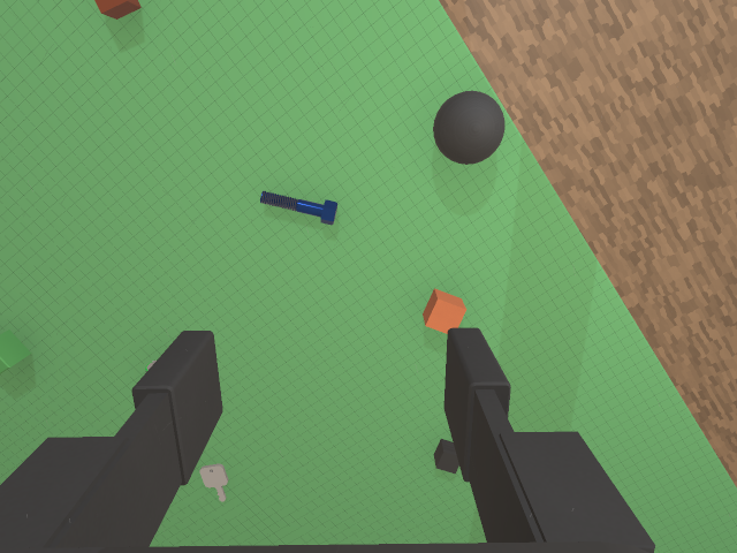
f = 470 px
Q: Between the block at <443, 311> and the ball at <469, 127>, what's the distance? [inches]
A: Approx. 6.4 in.
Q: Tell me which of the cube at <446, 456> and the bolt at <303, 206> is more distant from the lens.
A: The cube.
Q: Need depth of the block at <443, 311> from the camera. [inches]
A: Approx. 17.0 in.
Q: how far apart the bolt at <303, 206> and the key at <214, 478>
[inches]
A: Approx. 12.8 in.
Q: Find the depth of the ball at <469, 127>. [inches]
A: Approx. 14.0 in.
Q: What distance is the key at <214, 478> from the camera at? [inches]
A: Approx. 20.7 in.
